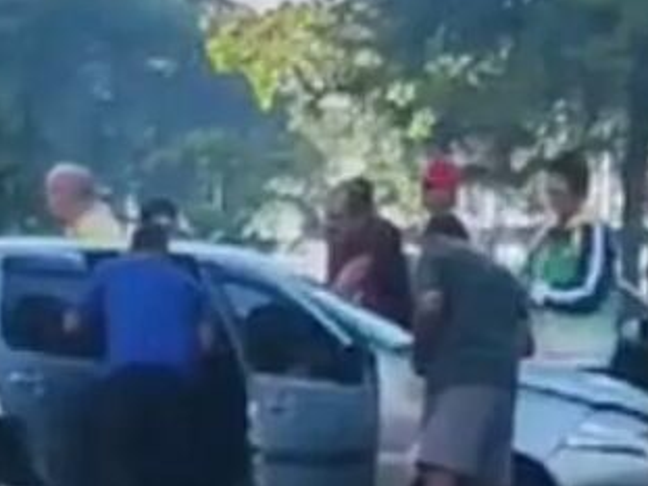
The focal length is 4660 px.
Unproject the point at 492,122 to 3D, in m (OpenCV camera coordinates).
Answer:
(1.73, -1.24, 47.81)

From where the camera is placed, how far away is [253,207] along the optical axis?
61.7m

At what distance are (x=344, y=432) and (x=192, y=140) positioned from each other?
42.1 metres

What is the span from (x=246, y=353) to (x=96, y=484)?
0.85 metres

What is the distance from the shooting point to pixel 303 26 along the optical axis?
59217 millimetres

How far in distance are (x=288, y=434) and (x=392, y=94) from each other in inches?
1224

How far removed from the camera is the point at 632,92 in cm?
4678

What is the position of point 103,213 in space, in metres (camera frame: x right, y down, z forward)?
(-1.03, -0.14, 21.86)

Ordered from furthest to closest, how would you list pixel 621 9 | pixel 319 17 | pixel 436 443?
1. pixel 319 17
2. pixel 621 9
3. pixel 436 443

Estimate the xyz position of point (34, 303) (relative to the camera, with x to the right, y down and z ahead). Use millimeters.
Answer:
(-1227, 257, 19825)

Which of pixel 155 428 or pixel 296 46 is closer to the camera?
pixel 155 428

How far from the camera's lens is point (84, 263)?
19959 mm

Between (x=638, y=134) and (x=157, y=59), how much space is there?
57.5ft

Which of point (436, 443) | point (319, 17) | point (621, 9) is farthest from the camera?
point (319, 17)

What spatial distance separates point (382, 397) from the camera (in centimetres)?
1955

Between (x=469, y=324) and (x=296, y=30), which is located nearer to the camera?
(x=469, y=324)

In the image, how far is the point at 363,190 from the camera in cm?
2266

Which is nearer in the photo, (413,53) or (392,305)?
(392,305)

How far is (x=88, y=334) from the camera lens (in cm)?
1953

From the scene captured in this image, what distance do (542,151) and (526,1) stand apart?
61.8 inches

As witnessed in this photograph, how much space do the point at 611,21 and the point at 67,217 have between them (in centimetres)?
2473

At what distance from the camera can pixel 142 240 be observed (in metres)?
19.4

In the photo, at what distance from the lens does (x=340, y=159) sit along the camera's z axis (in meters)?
62.7
